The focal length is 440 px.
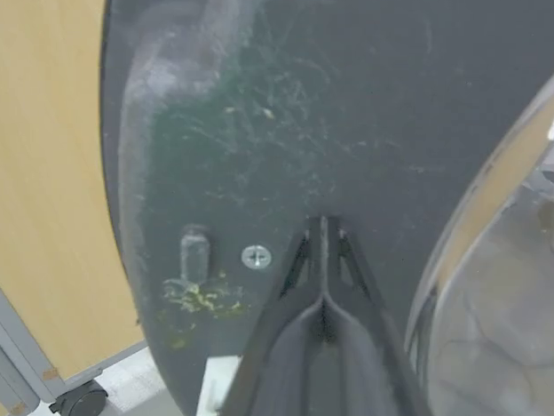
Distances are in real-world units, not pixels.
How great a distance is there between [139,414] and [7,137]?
0.451 m

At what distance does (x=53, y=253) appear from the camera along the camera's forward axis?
0.571 m

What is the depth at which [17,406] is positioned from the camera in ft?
2.088

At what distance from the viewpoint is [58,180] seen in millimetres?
537

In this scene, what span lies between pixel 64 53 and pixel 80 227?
0.686ft

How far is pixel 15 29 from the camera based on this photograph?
0.451 meters

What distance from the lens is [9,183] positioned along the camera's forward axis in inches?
20.02

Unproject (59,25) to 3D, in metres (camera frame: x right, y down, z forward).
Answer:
(-0.223, -0.188, 0.470)

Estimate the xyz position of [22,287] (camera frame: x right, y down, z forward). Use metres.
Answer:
(-0.308, 0.097, 0.567)

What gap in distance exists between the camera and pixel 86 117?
525 millimetres

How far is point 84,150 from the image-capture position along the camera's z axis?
0.539 metres

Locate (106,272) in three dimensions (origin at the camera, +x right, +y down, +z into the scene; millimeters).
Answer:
(-230, 88, 625)

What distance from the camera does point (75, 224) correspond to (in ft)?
1.871

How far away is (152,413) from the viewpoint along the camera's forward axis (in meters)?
0.695
